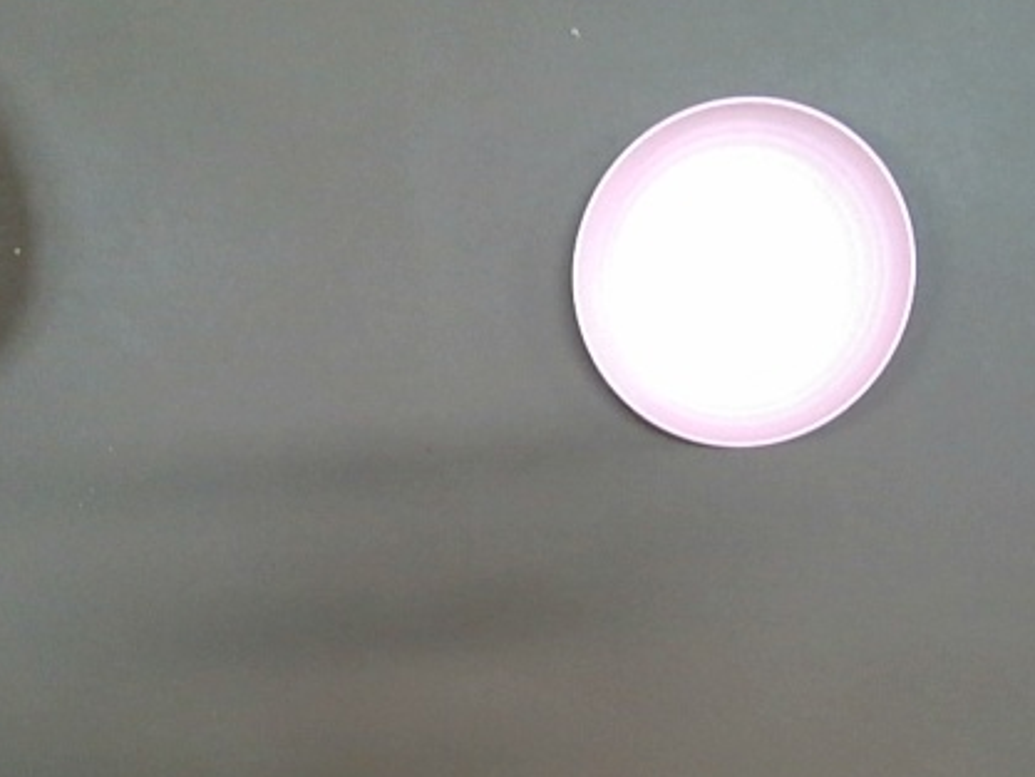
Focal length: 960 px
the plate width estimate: 198 millimeters.
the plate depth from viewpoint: 564 millimeters.
